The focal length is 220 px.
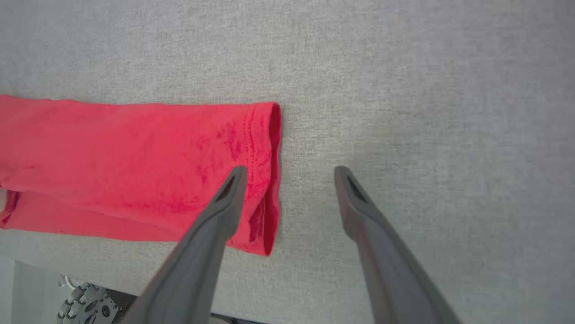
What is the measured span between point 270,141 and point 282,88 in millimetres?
41

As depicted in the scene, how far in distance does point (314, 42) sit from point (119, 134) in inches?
6.89

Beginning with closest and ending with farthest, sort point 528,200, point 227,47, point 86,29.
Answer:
point 528,200 < point 227,47 < point 86,29

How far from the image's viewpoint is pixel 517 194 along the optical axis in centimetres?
13.2

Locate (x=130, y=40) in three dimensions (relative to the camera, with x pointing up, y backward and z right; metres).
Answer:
(0.113, -0.201, -0.147)

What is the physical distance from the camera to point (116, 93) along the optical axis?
0.199 meters

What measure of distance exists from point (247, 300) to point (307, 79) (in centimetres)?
17.8

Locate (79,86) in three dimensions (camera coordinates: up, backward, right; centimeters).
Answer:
(7.4, -21.3, -20.9)

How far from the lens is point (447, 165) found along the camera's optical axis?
0.141 meters

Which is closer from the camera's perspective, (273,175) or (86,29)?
(273,175)

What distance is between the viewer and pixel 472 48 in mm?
140

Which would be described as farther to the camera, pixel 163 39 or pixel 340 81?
pixel 163 39

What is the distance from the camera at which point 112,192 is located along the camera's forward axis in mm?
186

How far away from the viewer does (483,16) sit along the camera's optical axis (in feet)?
0.459

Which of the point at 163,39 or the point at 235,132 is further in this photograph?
the point at 163,39

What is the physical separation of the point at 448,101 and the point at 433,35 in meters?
0.046

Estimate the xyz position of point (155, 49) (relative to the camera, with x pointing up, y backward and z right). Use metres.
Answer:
(0.099, -0.193, -0.118)

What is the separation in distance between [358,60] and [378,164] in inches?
2.94

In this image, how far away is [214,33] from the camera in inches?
7.09

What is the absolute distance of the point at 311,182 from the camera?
159 millimetres

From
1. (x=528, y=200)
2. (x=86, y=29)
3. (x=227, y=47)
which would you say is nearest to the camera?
(x=528, y=200)

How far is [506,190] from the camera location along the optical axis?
13.4 cm

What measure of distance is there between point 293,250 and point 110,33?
0.268 metres
